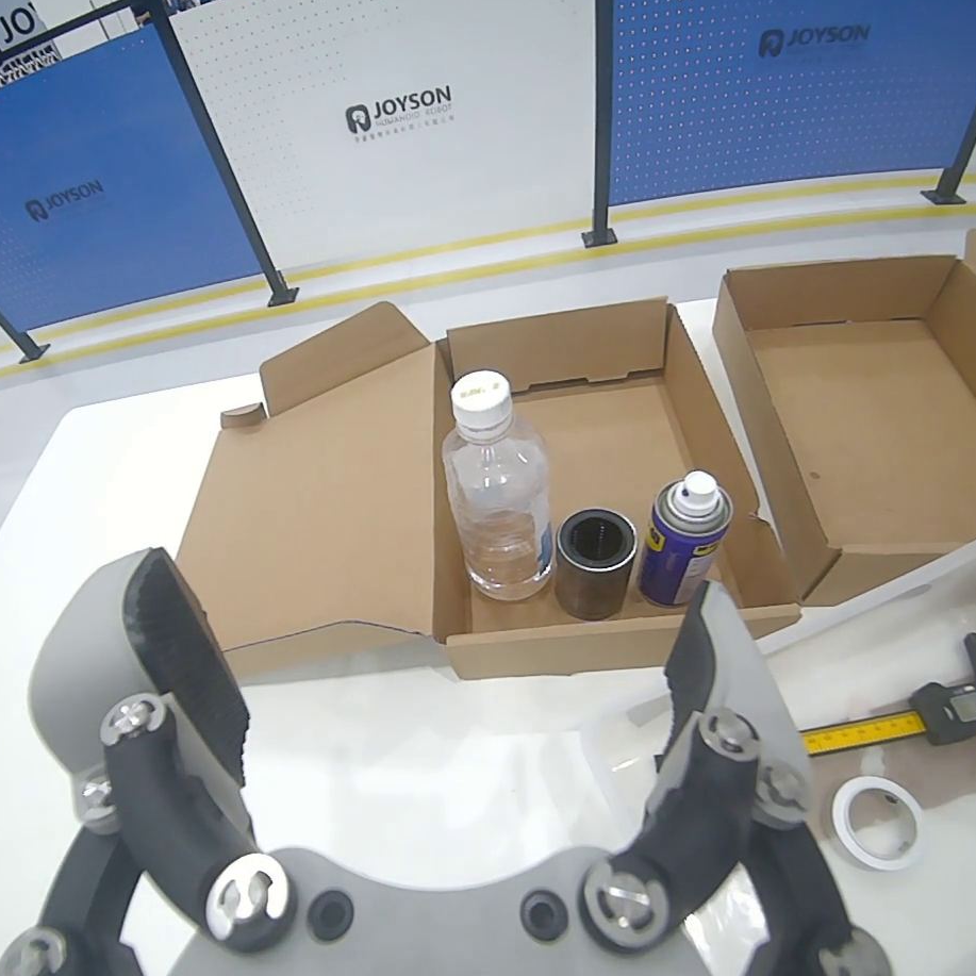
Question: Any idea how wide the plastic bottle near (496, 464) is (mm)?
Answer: About 60 millimeters

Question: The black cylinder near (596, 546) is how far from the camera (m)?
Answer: About 0.341 meters

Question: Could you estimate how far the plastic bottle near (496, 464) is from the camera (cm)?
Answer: About 29.6 centimeters

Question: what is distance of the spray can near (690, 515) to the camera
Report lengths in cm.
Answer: About 28.9 centimeters

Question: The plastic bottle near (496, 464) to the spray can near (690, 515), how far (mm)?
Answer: About 114 millimeters

